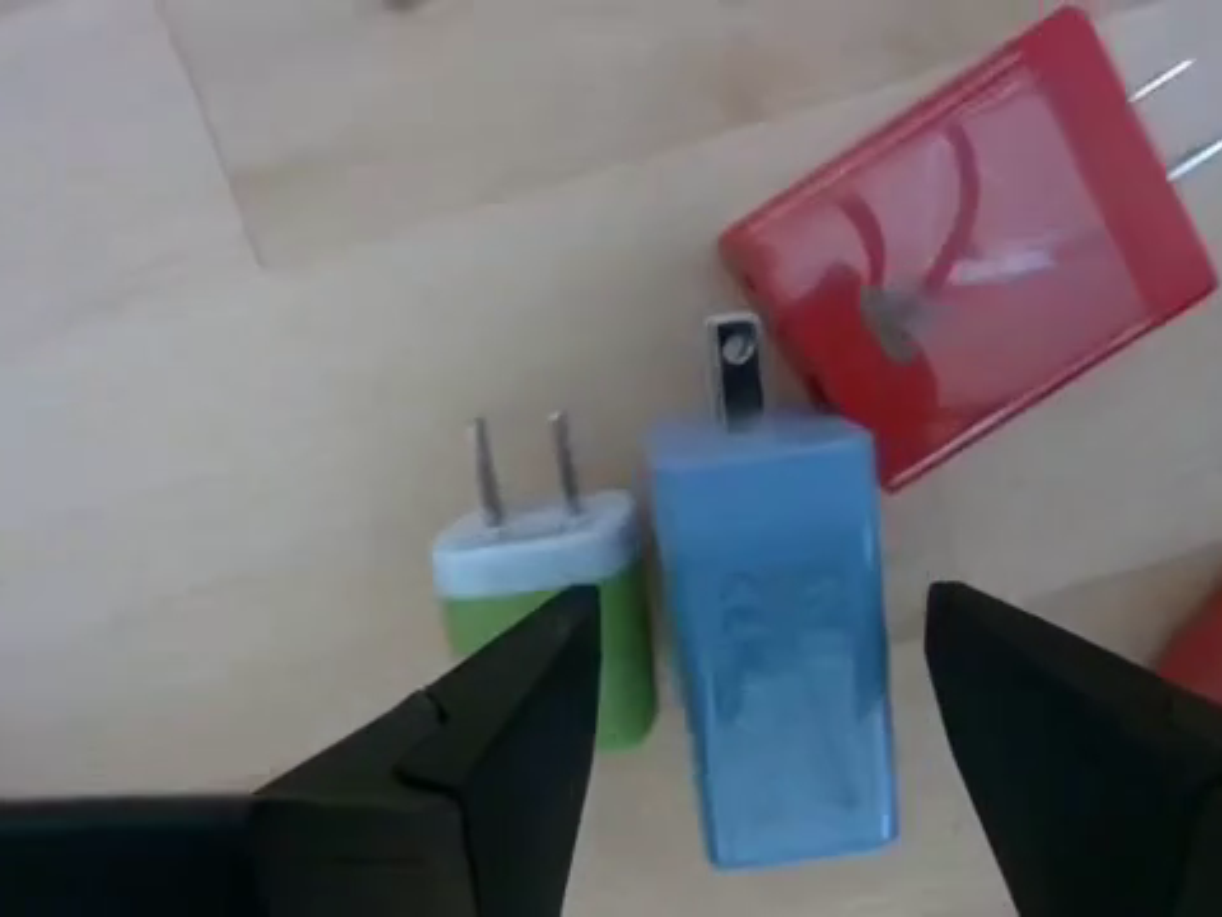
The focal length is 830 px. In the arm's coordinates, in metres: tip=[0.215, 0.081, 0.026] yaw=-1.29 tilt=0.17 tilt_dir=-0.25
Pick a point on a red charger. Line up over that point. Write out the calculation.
Red charger: at (899, 227)
Spot straight below the gripper: (722, 530)
Offset right in the image ≈ 0.019 m
Offset up in the image ≈ 0.050 m
Image right, in the arm's axes = (cos(yaw), sin(yaw)) = (cos(-1.29), sin(-1.29)) = (0.277, -0.961)
Image up, in the arm's axes = (-sin(yaw), cos(yaw)) = (0.961, 0.277)
Move = offset right * image right + offset up * image up = 0.019 * (0.277, -0.961) + 0.050 * (0.961, 0.277) = (0.053, -0.004) m
Goal = tip + move = (0.215, 0.081) + (0.053, -0.004) = (0.268, 0.077) m
Distance to move = sqrt(0.053^2 + (-0.004)^2) = 0.053 m
Already lined up (within 0.02 m)? 0.053 >= 0.02, so no
